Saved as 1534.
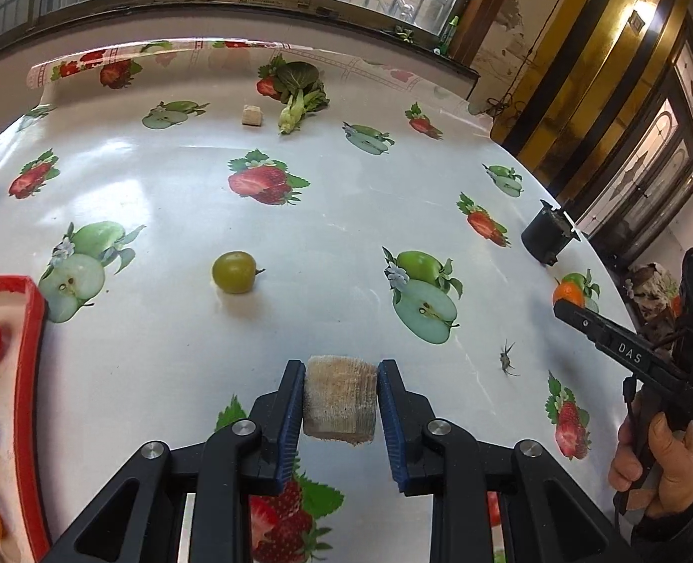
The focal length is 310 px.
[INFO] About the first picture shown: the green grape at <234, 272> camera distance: 173 millimetres.
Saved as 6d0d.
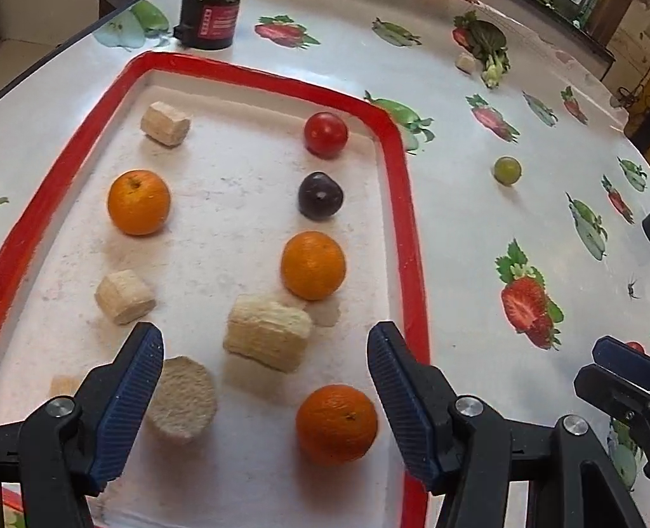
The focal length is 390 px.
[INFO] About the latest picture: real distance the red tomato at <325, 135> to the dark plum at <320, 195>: 57 millimetres.
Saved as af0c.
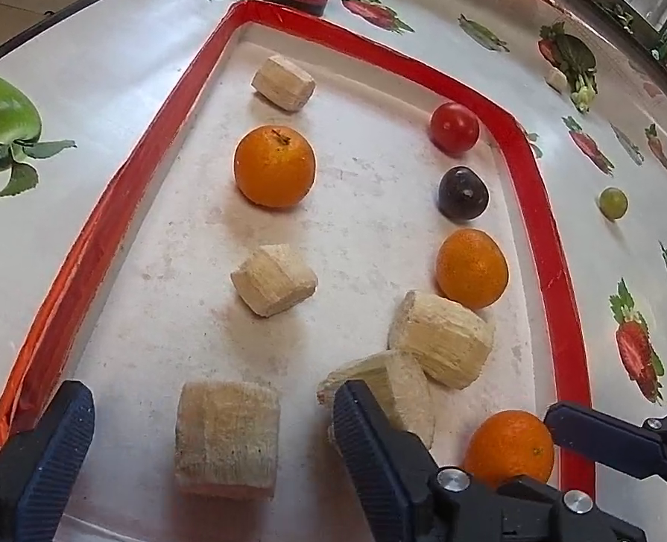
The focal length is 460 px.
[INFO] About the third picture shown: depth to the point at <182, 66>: 227 millimetres.
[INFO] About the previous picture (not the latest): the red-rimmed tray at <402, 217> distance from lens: 243 millimetres.
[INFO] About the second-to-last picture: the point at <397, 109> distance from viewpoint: 355 millimetres.
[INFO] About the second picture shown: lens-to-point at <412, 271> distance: 216 millimetres.
